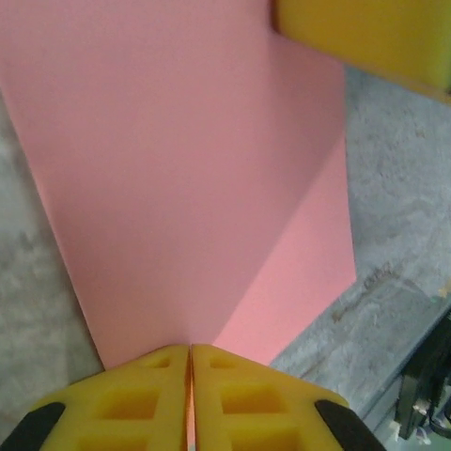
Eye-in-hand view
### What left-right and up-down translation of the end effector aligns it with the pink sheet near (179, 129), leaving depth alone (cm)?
Shift 0.2 centimeters to the left and 5.7 centimeters up.

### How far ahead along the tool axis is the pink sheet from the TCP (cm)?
Around 0.6 centimeters to go.

